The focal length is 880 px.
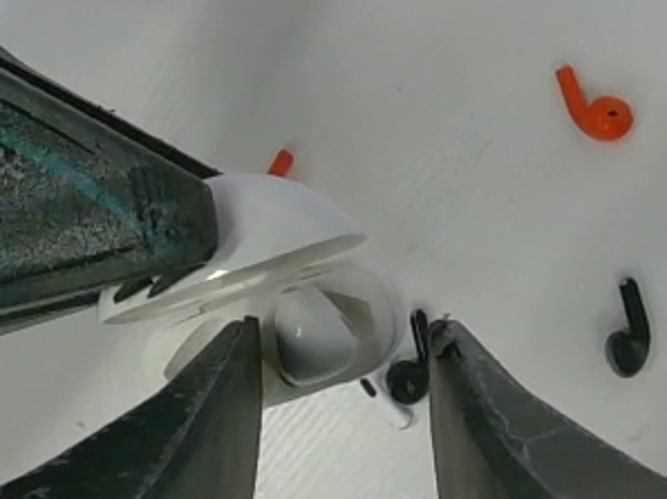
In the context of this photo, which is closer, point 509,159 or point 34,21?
point 509,159

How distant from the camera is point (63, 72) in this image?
361 millimetres

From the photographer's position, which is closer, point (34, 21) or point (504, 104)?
point (504, 104)

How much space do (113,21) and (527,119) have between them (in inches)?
6.79

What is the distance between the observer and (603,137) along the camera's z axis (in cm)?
29.4

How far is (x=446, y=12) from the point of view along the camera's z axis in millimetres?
317

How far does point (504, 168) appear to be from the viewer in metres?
0.306

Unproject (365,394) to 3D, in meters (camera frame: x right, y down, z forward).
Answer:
(0.012, 0.052, 0.314)

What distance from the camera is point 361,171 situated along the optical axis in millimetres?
321

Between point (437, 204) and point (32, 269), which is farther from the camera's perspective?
point (437, 204)

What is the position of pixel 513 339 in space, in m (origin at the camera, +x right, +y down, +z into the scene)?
(0.062, 0.031, 0.300)

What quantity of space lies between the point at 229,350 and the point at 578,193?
20.2 cm

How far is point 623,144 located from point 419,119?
0.072 m

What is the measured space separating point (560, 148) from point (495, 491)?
0.777 feet

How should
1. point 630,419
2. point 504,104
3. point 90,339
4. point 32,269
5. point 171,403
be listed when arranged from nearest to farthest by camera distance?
point 171,403
point 32,269
point 630,419
point 504,104
point 90,339

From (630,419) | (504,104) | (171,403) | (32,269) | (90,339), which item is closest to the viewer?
(171,403)

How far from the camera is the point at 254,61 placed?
1.105ft

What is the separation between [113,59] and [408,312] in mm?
159

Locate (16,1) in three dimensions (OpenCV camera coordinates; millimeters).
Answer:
(-134, -105, 370)

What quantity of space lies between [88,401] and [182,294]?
0.226 meters

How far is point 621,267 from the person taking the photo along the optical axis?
0.292m

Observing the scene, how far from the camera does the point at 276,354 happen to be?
0.153 meters

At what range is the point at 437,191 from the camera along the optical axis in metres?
0.312
